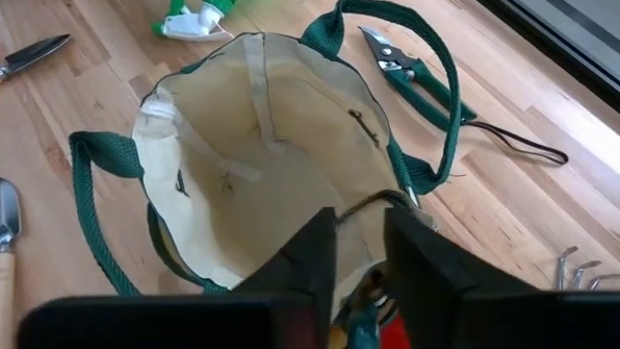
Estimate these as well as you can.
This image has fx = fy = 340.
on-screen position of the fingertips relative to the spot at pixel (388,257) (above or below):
above
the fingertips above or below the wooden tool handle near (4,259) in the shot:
above
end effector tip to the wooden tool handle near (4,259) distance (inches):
13.6
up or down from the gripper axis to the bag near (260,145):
down
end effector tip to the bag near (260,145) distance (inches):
8.1
